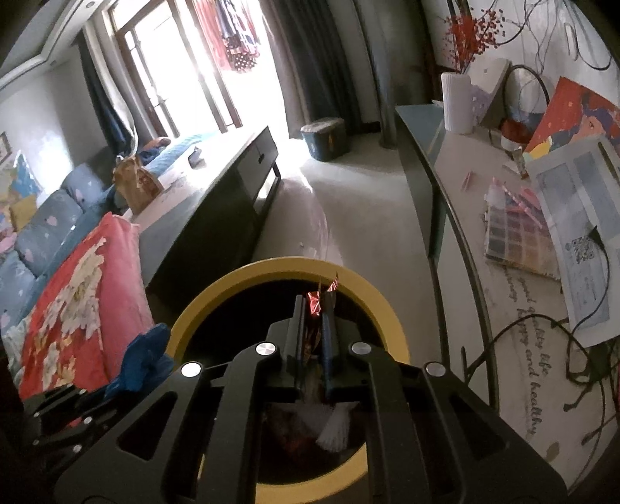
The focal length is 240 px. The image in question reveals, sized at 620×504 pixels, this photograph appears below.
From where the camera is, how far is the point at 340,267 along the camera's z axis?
25.2cm

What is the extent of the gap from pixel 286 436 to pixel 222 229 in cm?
73.3

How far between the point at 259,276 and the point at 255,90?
270.2 centimetres

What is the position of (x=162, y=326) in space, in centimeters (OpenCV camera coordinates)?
(-11.8, 6.3, 15.7)

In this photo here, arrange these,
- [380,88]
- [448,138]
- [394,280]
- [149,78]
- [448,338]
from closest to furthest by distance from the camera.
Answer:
[448,338]
[448,138]
[394,280]
[380,88]
[149,78]

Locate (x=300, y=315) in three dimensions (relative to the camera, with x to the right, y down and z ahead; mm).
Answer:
(-4, 29, 100)

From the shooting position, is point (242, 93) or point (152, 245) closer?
point (152, 245)

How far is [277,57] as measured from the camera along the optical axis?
1332mm

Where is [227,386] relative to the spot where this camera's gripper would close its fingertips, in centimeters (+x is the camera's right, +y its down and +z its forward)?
(-2.6, 0.5, -6.9)

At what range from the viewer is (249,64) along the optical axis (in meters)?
2.099

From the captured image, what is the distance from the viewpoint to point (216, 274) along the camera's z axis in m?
0.792

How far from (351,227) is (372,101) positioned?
1.167 metres

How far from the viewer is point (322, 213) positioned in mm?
1196

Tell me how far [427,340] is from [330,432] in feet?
1.600

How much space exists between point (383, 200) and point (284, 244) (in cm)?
53.4

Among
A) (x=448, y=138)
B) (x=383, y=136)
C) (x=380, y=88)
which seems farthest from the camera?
(x=383, y=136)

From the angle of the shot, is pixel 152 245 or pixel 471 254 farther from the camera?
pixel 152 245

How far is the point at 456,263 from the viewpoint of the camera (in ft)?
1.308

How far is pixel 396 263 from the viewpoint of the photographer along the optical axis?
2.827 ft

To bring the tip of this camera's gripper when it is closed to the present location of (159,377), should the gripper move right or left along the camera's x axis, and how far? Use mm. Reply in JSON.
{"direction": "left", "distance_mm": 103}

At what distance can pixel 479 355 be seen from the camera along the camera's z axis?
0.250m

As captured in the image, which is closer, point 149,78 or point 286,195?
point 286,195

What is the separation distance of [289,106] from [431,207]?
61.38 inches

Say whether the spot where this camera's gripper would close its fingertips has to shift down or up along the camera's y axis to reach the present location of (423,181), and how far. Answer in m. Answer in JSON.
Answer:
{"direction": "up", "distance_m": 0.216}

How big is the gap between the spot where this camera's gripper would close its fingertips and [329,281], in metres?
0.126

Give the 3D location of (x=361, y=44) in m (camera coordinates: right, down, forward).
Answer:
(0.366, -1.435, 1.210)

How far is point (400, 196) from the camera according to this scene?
1120 mm
